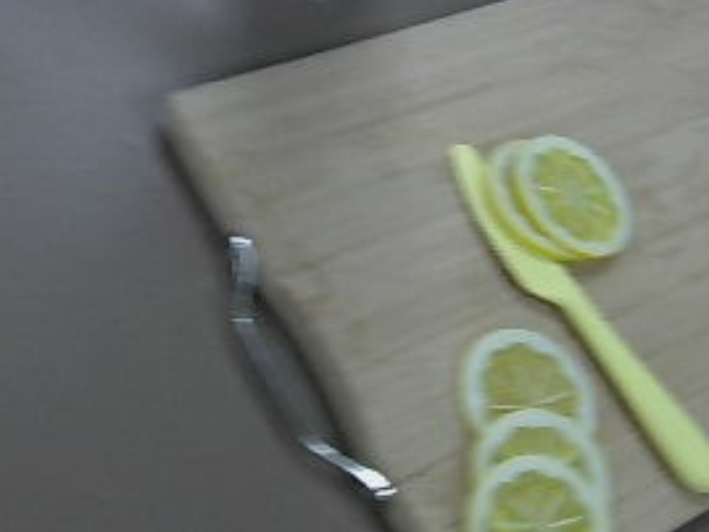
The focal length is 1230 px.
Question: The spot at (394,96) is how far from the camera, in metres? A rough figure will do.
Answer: Depth: 0.50 metres.

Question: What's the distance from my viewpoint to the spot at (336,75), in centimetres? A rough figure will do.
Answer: Its depth is about 49 centimetres.

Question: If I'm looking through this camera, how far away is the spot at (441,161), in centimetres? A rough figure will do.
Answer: Approximately 49 centimetres.

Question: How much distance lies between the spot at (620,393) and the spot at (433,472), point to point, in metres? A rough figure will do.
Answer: 0.09 metres or so.

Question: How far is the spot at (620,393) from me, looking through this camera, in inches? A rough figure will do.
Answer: It's 18 inches away.

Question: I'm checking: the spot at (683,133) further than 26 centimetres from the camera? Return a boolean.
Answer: true

